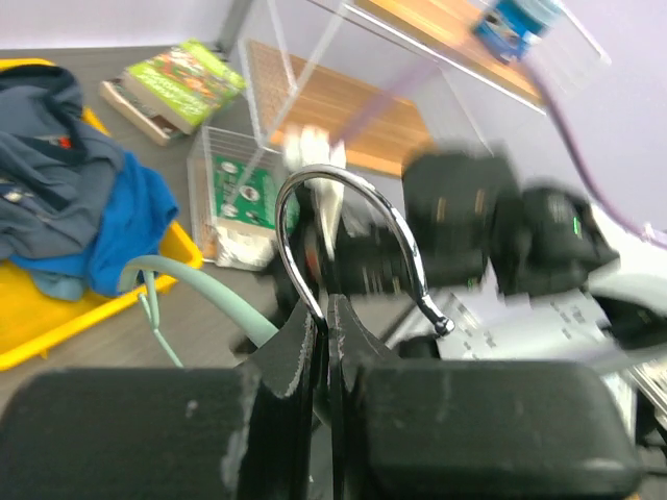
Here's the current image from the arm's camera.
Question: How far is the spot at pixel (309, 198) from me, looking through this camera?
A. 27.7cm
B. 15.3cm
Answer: A

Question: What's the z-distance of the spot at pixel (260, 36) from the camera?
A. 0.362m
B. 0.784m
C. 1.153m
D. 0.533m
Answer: D

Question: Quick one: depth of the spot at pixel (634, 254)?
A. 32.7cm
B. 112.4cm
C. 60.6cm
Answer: A

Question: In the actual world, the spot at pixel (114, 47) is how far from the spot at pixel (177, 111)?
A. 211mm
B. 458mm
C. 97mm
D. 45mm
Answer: A

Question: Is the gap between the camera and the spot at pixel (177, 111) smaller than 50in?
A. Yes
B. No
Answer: A

